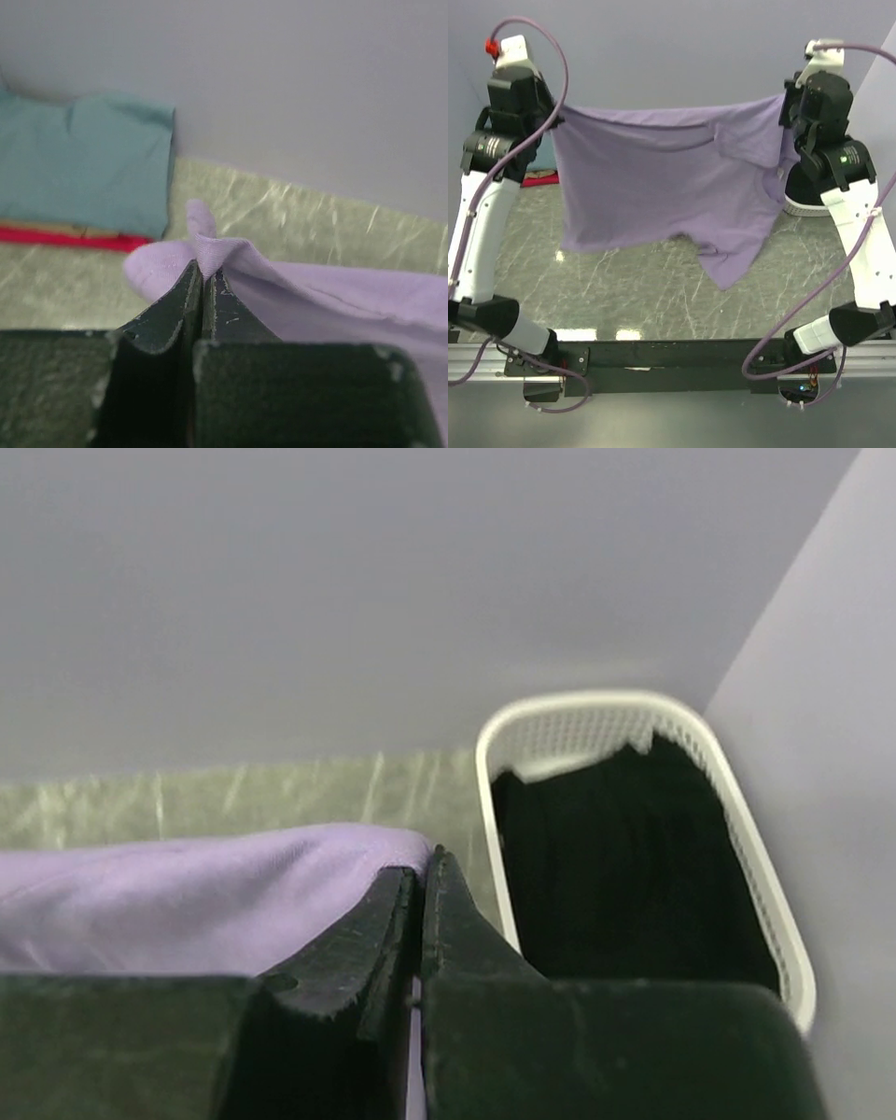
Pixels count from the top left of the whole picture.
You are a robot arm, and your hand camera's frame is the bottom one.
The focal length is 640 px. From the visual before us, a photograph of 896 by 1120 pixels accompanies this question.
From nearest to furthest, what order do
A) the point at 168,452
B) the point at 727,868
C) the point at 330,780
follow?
1. the point at 168,452
2. the point at 727,868
3. the point at 330,780

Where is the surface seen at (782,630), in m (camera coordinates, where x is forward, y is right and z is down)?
(0.559, 0.296, -0.135)

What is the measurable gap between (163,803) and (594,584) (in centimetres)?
48.0

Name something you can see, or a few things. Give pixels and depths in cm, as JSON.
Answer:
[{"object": "white perforated plastic basket", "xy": [562, 716], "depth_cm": 65.0}]

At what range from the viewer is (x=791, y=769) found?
0.56m

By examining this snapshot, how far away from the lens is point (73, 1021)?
0.03m

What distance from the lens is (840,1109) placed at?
0.53 meters

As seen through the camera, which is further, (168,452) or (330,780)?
(330,780)

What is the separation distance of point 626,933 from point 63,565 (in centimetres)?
55.1

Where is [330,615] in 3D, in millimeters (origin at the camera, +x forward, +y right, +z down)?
(537, -100, -143)

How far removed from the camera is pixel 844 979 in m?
0.52

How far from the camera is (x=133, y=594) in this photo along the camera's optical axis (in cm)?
49.9

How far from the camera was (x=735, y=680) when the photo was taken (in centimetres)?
64.0

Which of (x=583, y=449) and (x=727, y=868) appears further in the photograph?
(x=727, y=868)

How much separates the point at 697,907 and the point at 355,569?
16.60 inches

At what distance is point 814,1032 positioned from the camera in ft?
1.84

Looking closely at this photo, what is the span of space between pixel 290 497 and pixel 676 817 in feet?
1.45

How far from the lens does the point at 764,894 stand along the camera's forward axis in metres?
0.55
